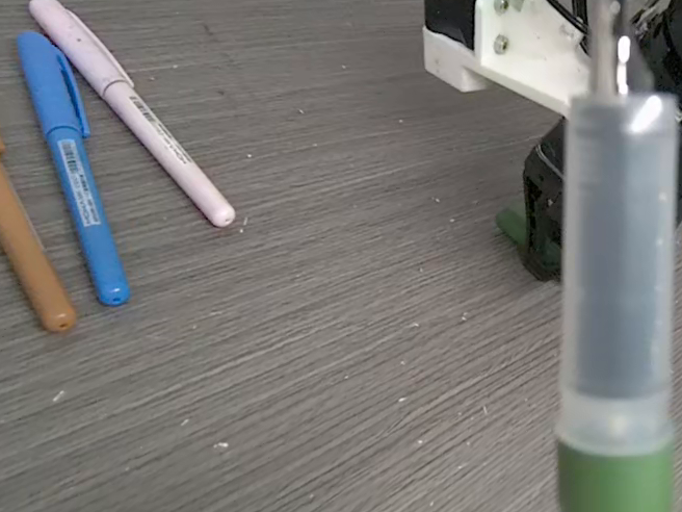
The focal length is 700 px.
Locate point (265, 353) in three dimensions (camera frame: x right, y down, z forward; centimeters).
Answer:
(-2.6, 3.7, 31.0)

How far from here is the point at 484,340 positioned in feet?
1.094

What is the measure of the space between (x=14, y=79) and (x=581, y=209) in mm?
363

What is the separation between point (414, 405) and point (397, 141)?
0.161 meters

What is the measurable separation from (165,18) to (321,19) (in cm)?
8.7

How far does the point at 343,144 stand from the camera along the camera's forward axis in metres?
0.400

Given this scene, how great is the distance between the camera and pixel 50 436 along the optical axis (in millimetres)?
277

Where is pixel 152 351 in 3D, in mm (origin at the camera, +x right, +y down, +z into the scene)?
(-64, 34, 303)

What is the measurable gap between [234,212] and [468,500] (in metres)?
0.159

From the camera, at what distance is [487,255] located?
37.0 centimetres

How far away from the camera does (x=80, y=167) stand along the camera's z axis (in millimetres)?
343

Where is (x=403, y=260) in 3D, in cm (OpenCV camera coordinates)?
(3.3, 0.2, 35.6)

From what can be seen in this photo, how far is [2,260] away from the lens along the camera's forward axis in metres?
0.317

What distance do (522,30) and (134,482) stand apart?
0.715 feet

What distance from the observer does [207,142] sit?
0.380 m

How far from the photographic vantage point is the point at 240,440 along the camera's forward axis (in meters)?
0.285

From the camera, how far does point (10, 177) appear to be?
0.343 meters
